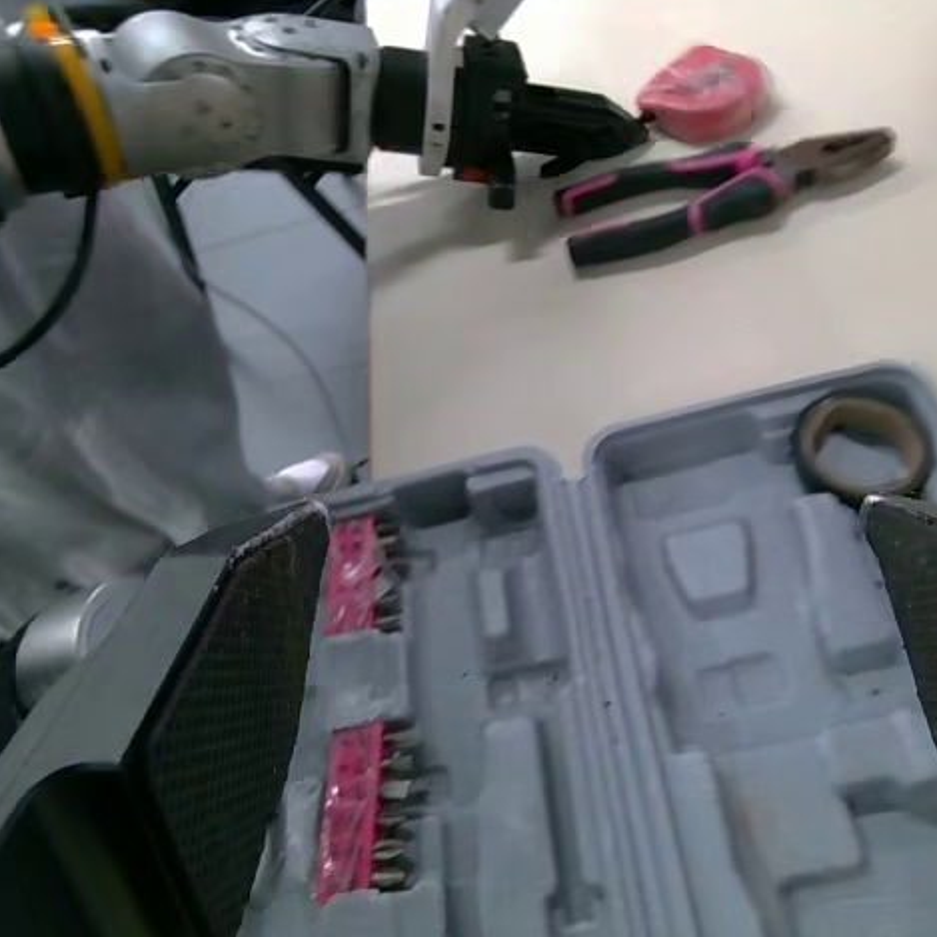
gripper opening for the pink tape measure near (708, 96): 0.06 m
